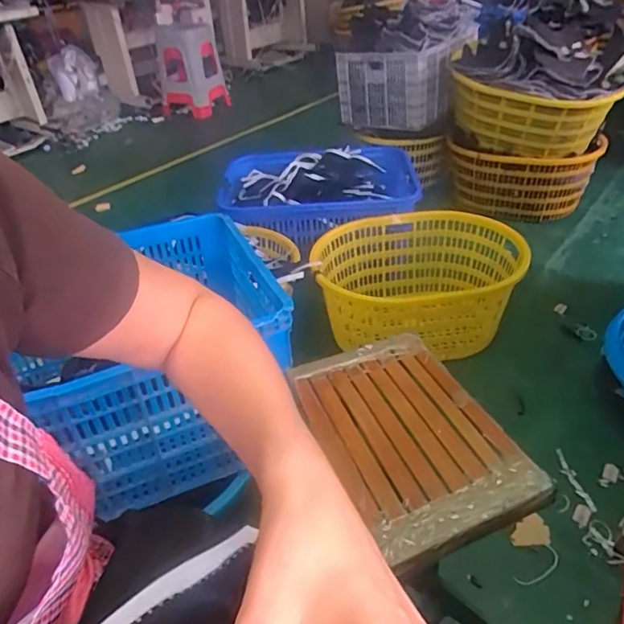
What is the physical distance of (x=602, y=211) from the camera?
2.250 m

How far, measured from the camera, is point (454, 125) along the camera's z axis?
210.0 centimetres

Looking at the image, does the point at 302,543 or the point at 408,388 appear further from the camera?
the point at 408,388

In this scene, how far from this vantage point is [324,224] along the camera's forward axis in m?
1.703

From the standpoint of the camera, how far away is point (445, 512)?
607mm

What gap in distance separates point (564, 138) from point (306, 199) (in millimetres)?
1013

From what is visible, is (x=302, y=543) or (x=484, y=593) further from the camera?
(x=484, y=593)

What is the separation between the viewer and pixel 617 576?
1011 mm

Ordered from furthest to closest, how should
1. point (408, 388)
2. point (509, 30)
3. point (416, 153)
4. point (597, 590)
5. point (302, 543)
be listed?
point (416, 153) → point (509, 30) → point (597, 590) → point (408, 388) → point (302, 543)

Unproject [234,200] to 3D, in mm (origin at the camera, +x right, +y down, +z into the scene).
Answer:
(-280, -401, 1849)

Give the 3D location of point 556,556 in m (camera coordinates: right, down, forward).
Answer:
(0.500, 0.502, 1.051)

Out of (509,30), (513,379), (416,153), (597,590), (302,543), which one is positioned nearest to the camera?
(302,543)

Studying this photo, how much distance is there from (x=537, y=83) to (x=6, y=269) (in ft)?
6.648

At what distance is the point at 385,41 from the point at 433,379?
5.646 feet

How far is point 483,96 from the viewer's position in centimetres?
198.1

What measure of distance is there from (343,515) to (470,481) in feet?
1.502

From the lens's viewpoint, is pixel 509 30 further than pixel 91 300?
Yes

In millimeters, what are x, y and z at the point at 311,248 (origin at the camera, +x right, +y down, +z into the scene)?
(-1, -202, 1640)

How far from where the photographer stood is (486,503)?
1.991ft

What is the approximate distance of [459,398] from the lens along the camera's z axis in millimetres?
750

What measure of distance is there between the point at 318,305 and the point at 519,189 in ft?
3.708

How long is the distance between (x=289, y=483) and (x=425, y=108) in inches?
83.35

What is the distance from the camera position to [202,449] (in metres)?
0.853
